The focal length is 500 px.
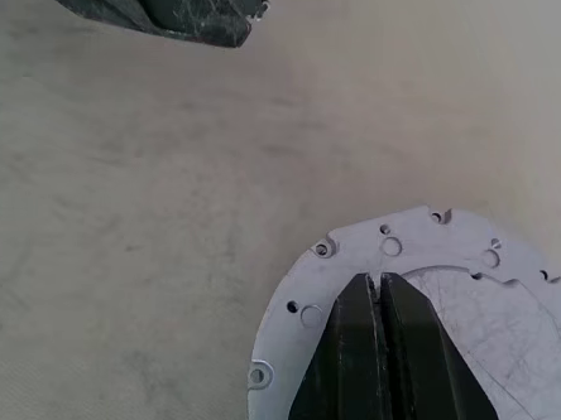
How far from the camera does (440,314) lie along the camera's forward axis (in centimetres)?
10.1

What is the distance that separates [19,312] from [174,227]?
0.05 metres

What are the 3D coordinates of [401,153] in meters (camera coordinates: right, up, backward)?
(0.044, 0.021, -0.179)

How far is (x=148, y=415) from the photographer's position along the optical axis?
125mm

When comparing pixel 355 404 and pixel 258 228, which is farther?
pixel 258 228

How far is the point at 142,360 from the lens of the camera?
132 mm

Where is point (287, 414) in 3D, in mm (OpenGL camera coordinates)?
(1, -38, -91)

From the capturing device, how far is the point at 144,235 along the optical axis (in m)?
0.15

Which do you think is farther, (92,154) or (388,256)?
(92,154)

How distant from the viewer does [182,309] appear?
0.14m

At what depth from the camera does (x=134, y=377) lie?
129mm

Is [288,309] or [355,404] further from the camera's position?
[288,309]

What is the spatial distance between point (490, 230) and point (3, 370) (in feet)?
0.41

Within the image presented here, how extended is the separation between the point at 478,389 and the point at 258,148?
11.4 centimetres

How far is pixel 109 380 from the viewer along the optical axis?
0.13m

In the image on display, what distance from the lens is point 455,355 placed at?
74mm

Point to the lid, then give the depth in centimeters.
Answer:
[490, 331], 10.0 centimeters

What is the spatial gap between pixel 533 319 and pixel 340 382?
0.193 ft
